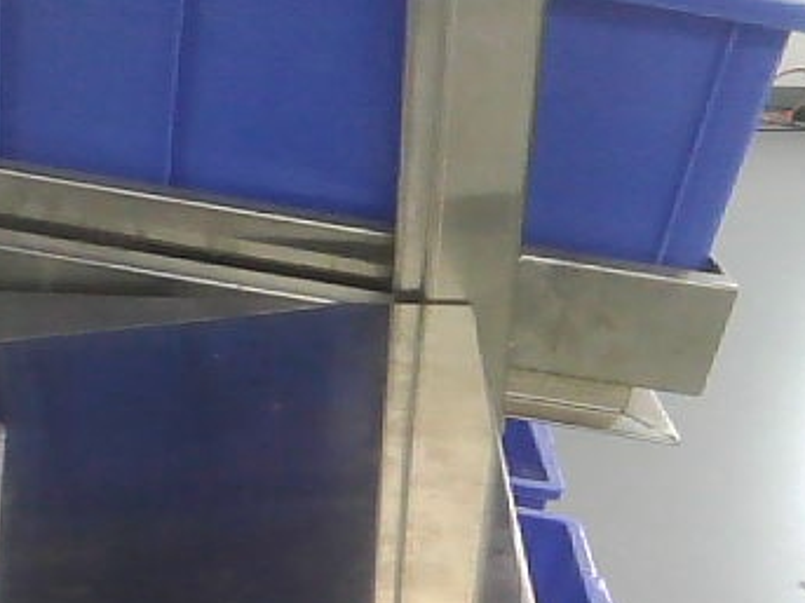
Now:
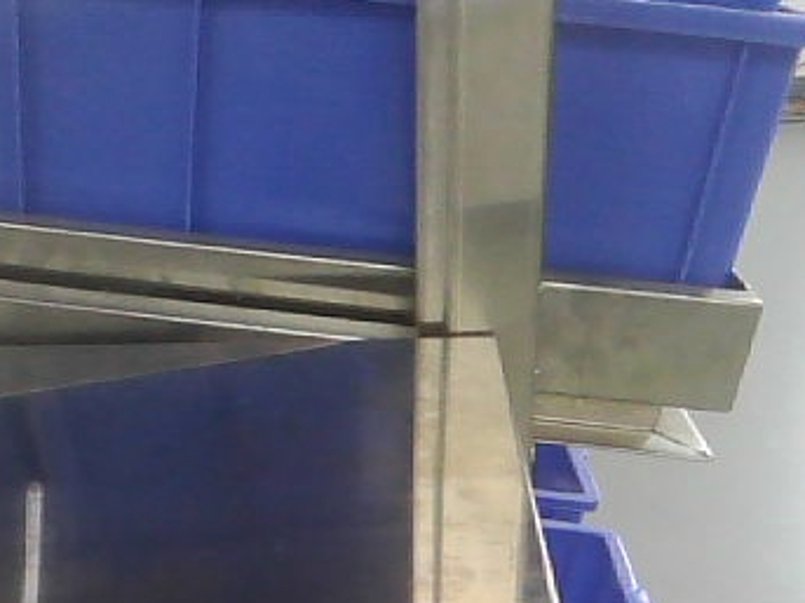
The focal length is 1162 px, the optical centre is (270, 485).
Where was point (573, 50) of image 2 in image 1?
[560, 20]
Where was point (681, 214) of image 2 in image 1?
[662, 194]
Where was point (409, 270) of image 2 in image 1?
[389, 237]
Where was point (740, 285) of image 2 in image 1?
[717, 269]
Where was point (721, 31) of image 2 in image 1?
[711, 9]
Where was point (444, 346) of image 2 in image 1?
[421, 312]
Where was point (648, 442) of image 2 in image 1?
[617, 423]
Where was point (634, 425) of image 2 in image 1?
[604, 406]
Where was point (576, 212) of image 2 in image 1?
[557, 186]
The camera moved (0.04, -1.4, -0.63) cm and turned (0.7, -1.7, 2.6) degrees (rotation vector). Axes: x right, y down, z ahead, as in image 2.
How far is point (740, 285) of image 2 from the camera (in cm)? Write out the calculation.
In image 1: (717, 269)
Lens distortion: small
With the camera's turn undone = (717, 269) rotated by (-0.7, 1.7, -2.6) degrees = (746, 260)
Disparity in y = 260 - 285 = -25 px
Pixels from centre = 260 - 485 = -225 px
Depth = (focal length * move down - pixels from centre * move ahead) / disparity = (1162 * (-1.4) - (-225) * (-0.63)) / (-25) = (-1626.8 - 141.75) / (-25) = -1768.55 / (-25) = 70.7 cm
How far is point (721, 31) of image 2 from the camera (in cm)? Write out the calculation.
In image 1: (711, 9)
Lens distortion: small
With the camera's turn undone = (711, 9) rotated by (-0.7, 1.7, -2.6) degrees = (727, 0)
Disparity in y = 0 - 31 = -31 px
Pixels from centre = 0 - 485 = -485 px
Depth = (focal length * move down - pixels from centre * move ahead) / disparity = (1162 * (-1.4) - (-485) * (-0.63)) / (-31) = (-1626.8 - 305.55) / (-31) = -1932.35 / (-31) = 62.3 cm
